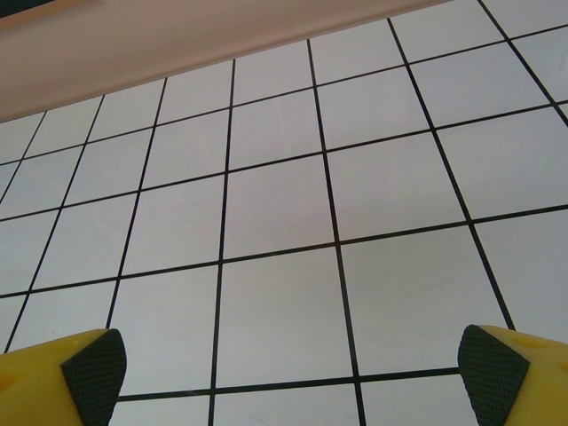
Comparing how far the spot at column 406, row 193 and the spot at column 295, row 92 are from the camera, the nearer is the spot at column 406, row 193.
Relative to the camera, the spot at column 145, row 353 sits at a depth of 10.7 in.
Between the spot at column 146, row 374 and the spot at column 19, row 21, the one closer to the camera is the spot at column 146, row 374.
